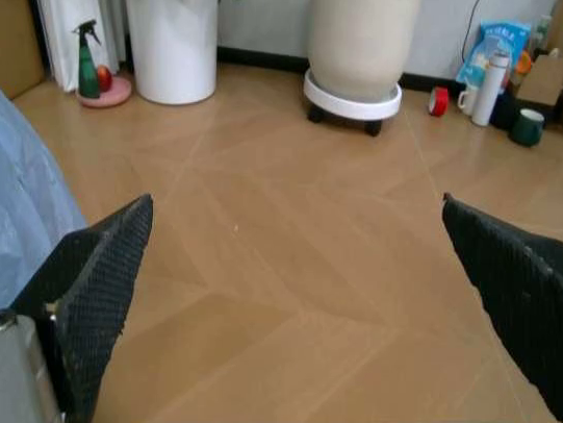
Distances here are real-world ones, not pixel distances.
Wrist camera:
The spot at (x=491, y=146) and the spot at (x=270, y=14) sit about 1.11 metres from each other.
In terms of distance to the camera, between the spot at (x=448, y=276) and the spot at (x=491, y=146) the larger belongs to the spot at (x=491, y=146).
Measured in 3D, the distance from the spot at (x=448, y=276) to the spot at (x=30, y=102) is 1.54 metres.
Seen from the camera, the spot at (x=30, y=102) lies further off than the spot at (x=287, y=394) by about 0.65 metres.
